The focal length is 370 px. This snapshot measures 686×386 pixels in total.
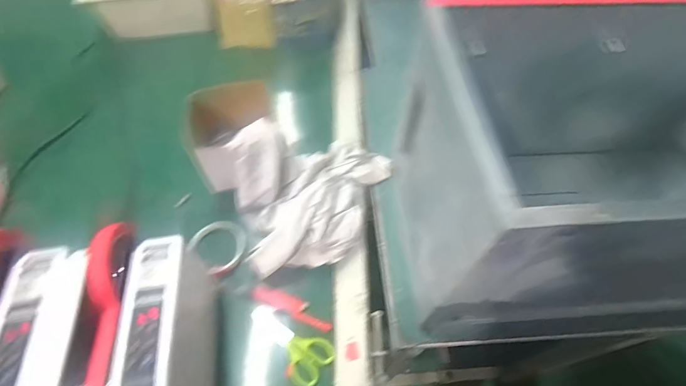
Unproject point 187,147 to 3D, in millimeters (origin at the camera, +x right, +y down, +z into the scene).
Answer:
(-264, -77, 623)

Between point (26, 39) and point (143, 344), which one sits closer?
point (143, 344)

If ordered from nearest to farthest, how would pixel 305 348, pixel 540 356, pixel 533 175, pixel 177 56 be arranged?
1. pixel 305 348
2. pixel 533 175
3. pixel 177 56
4. pixel 540 356

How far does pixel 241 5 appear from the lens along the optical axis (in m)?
0.826

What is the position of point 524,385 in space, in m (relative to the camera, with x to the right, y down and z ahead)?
(0.554, 0.586, 1.118)

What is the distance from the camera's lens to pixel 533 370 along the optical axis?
3.698ft

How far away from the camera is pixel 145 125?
81.0 cm

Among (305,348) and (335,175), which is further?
(335,175)

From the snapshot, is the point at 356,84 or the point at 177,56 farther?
the point at 177,56

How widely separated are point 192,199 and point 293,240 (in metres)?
0.219

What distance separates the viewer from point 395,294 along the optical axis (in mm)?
554

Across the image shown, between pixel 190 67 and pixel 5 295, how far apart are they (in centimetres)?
64.1

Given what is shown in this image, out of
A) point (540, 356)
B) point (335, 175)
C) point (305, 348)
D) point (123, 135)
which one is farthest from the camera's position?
point (540, 356)

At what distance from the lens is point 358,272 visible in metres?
0.554

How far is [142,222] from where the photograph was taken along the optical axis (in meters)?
0.576

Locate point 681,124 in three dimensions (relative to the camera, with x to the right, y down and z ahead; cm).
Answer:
(58.9, -11.9, 63.6)

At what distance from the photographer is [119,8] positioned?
82.3 centimetres

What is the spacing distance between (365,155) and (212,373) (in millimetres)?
418

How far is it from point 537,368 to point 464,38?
1078mm

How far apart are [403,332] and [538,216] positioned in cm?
31.5

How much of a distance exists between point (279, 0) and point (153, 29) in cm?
33.4

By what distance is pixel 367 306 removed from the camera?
1.739 feet

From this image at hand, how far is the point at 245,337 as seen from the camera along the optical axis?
0.536 metres
